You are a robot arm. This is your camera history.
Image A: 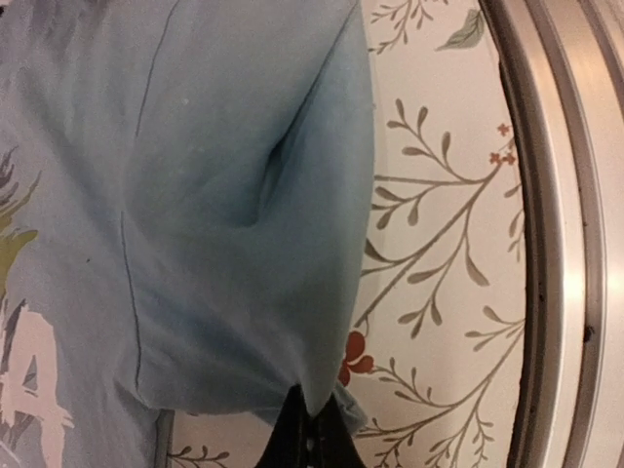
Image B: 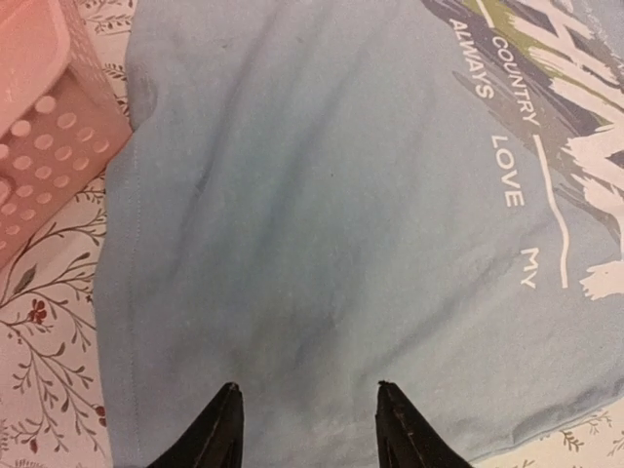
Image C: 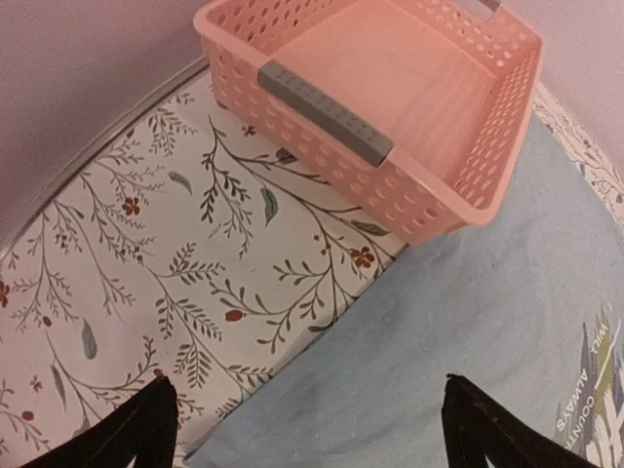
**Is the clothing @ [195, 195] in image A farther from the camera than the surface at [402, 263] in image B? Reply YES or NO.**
NO.

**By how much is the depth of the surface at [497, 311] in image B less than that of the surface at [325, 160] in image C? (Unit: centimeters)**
6.2 cm.

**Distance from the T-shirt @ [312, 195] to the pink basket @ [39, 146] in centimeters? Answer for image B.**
13.1 cm.

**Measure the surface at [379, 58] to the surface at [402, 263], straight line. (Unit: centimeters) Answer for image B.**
12.0 cm.

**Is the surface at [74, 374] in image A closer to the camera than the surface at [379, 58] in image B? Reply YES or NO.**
YES.

